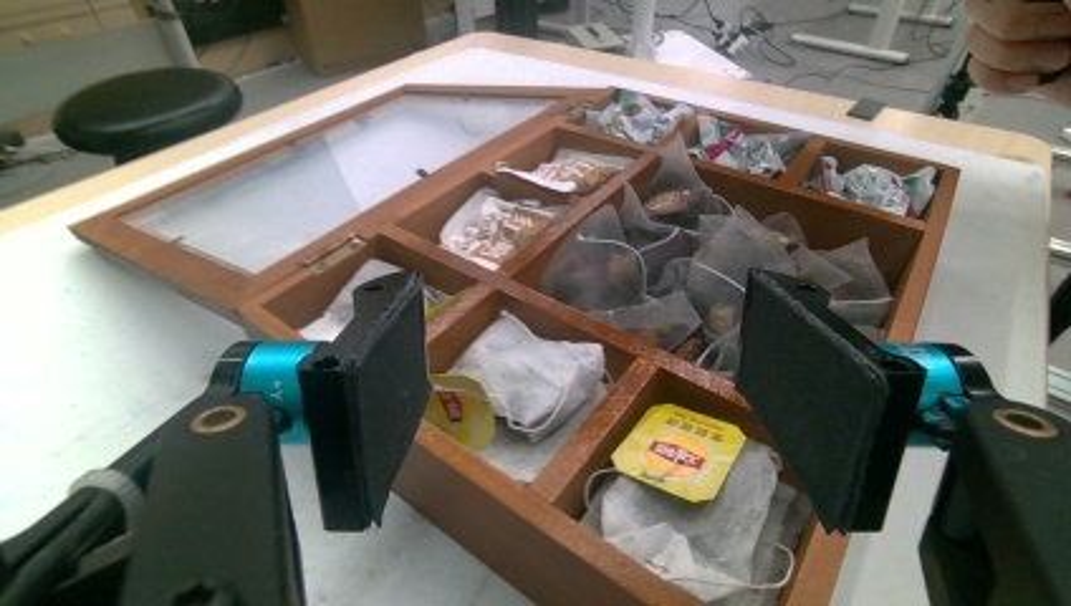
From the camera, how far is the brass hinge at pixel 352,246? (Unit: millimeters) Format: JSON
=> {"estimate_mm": 218}
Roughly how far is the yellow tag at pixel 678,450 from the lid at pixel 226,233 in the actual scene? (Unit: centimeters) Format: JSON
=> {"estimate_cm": 28.9}
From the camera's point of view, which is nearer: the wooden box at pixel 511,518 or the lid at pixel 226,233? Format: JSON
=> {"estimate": "wooden box"}
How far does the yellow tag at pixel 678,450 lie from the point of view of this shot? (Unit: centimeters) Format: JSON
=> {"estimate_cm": 14.6}
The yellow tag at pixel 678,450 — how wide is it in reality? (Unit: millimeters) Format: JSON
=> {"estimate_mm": 27}
